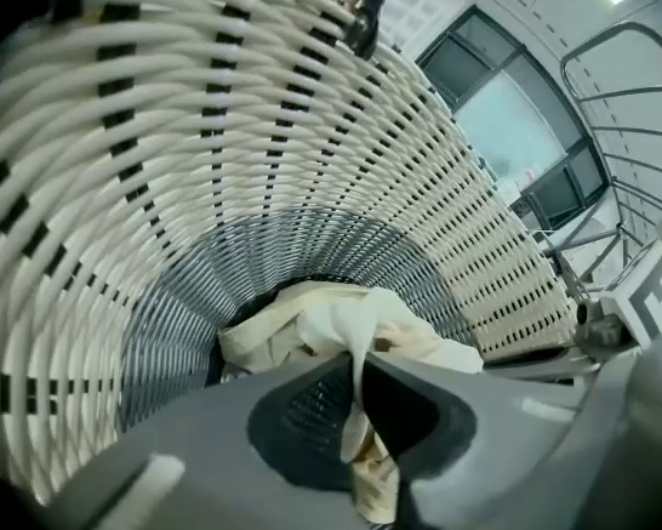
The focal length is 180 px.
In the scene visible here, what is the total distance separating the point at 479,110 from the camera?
1.626 m

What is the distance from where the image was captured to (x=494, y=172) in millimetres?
1988

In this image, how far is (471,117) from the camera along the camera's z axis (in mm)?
1741

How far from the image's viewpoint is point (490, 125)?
165.6 cm
